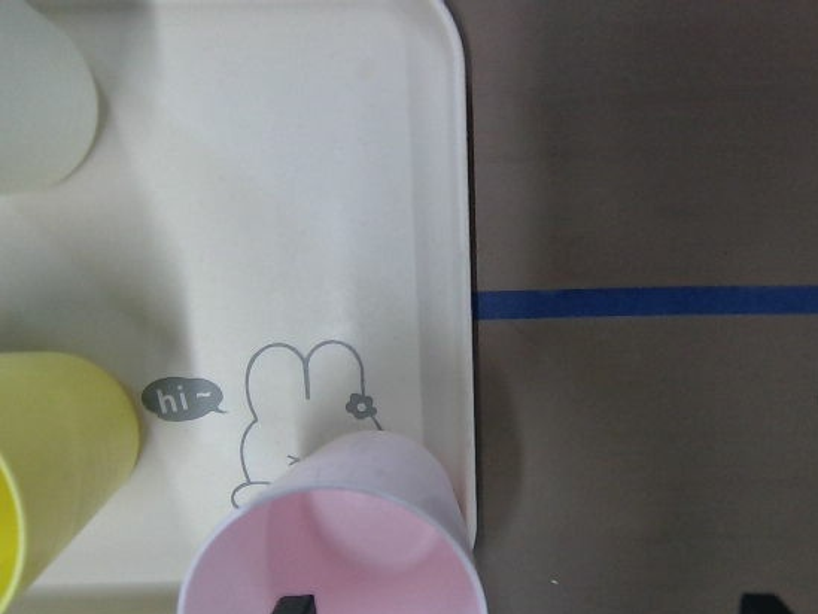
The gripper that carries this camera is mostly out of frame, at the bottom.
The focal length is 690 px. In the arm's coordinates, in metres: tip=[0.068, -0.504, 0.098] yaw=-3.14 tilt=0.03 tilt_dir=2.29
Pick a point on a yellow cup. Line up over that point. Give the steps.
Yellow cup: at (58, 447)
Where the gripper would land: (510, 479)
Offset right in the picture ≈ -0.127 m
Offset up in the picture ≈ 0.031 m
Picture right, in the arm's axes = (cos(yaw), sin(yaw)) = (cos(-3.14), sin(-3.14)) = (-1.000, -0.002)
Picture up, in the arm's axes = (-sin(yaw), cos(yaw)) = (0.002, -1.000)
Move = offset right × picture right + offset up × picture up = -0.127 × (-1.000, -0.002) + 0.031 × (0.002, -1.000) = (0.127, -0.031) m
Goal = tip + move = (0.068, -0.504) + (0.127, -0.031) = (0.195, -0.535) m
Distance to move = √(0.127² + (-0.031)²) = 0.131 m
Lined up before the move (within 0.02 m)? 0.131 ≥ 0.02, so no
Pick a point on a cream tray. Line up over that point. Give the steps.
Cream tray: at (374, 195)
Where the gripper would land: (510, 479)
Offset right in the picture ≈ -0.045 m
Offset up in the picture ≈ 0.102 m
Picture right, in the arm's axes = (cos(yaw), sin(yaw)) = (cos(-3.14), sin(-3.14)) = (-1.000, -0.002)
Picture up, in the arm's axes = (-sin(yaw), cos(yaw)) = (0.002, -1.000)
Move = offset right × picture right + offset up × picture up = -0.045 × (-1.000, -0.002) + 0.102 × (0.002, -1.000) = (0.045, -0.102) m
Goal = tip + move = (0.068, -0.504) + (0.045, -0.102) = (0.113, -0.606) m
Distance to move = √(0.045² + (-0.102)²) = 0.111 m
Lined up before the move (within 0.02 m)? 0.111 ≥ 0.02, so no
